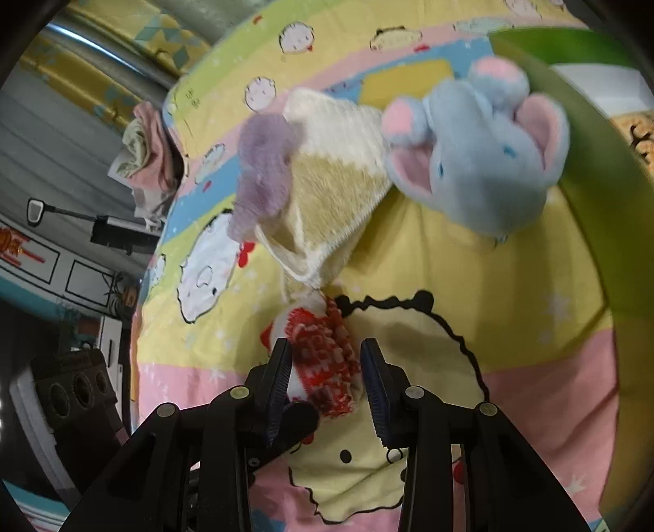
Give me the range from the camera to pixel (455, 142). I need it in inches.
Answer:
3.1 in
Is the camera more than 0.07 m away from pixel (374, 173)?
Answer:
yes
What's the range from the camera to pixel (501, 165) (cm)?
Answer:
7.1 cm
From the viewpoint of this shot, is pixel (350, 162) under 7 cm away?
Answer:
no
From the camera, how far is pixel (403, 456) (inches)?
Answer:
4.1 in
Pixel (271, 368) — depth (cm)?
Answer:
9.4 cm
